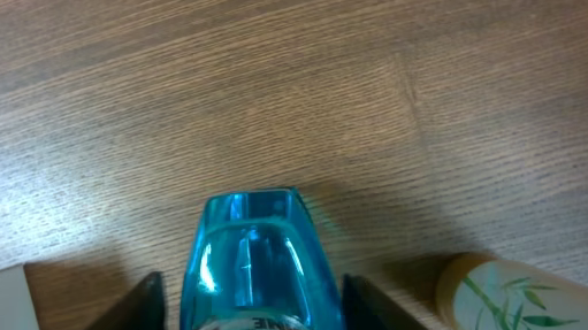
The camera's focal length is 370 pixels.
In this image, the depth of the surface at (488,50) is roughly 217 millimetres.
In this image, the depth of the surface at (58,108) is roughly 218 millimetres.
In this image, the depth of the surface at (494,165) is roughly 214 millimetres.
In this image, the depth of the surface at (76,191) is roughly 215 millimetres.
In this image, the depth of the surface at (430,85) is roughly 217 millimetres.
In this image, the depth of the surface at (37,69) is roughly 219 millimetres.
